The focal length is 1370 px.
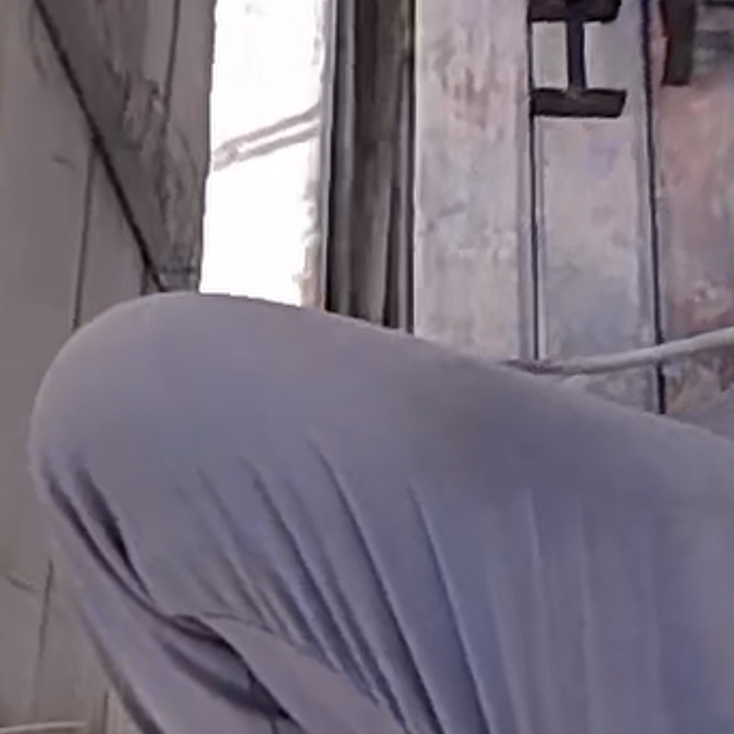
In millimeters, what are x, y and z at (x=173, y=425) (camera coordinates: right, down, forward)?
(-77, 24, 552)

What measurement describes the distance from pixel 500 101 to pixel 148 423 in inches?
18.44

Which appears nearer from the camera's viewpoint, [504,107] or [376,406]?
[376,406]

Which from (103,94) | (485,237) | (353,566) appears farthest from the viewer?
(103,94)

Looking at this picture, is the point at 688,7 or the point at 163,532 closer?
the point at 163,532

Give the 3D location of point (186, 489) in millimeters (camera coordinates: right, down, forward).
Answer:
(-72, 49, 551)

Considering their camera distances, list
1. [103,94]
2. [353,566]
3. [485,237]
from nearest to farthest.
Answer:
[353,566], [485,237], [103,94]

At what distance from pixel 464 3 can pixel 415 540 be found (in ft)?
1.740

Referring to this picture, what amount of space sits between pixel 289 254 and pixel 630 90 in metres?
0.257

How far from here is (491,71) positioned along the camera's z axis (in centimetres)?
94.2

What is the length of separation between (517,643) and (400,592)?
50mm

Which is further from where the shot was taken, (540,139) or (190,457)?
(540,139)

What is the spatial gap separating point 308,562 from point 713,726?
0.166 metres

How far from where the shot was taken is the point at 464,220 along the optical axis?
0.912 m

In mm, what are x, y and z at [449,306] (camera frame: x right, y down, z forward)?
(54, -39, 895)

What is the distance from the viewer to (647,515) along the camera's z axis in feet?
1.808

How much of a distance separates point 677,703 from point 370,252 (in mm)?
848

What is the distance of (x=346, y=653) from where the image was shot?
526 millimetres

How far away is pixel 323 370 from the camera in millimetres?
577

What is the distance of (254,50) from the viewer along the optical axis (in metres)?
0.957

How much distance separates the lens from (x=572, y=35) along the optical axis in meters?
0.953

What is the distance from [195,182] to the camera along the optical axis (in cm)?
182.6

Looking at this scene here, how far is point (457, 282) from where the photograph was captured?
2.950 ft
